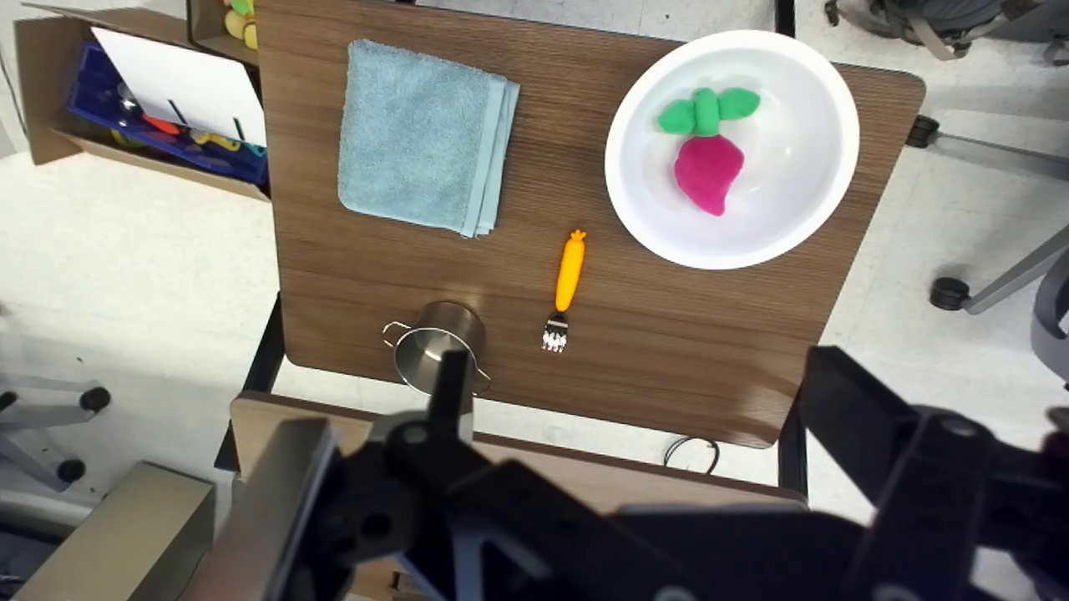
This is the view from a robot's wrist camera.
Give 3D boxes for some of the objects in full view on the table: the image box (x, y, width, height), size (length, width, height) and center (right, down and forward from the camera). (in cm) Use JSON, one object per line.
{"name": "white bowl", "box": [605, 31, 254, 239], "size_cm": [20.1, 20.0, 6.9], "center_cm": [17.0, -13.7, 55.4]}
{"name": "blue cloth", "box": [338, 40, 181, 197], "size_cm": [16.4, 16.3, 3.1], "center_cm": [-10.8, -15.5, 60.7]}

